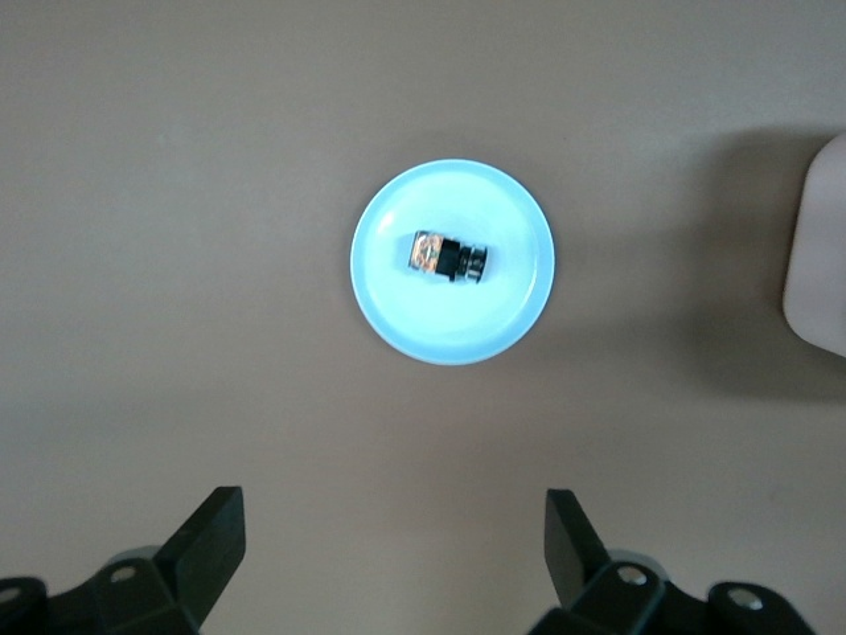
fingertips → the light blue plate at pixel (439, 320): 33.3 cm.
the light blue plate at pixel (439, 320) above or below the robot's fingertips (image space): Above.
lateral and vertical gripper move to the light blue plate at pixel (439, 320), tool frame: Right by 2.1 cm, up by 3.6 cm.
